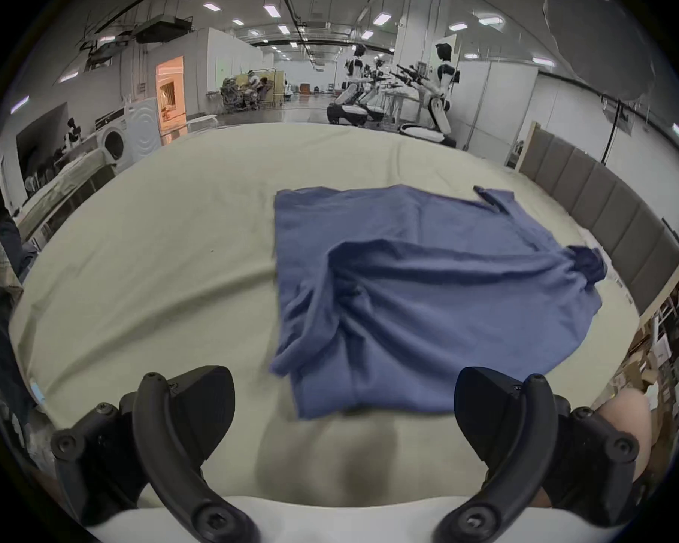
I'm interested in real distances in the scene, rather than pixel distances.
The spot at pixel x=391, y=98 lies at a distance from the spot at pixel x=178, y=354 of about 495 cm.
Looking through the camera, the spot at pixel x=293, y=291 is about 18 cm away.
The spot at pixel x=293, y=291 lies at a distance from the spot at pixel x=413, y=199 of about 26 cm.
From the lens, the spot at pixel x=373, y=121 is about 392 cm away.
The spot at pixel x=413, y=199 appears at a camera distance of 33 cm.
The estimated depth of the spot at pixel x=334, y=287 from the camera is 18 cm.
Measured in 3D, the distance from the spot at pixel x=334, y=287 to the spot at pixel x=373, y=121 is 507 cm.
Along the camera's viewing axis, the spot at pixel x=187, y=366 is 13 cm out.
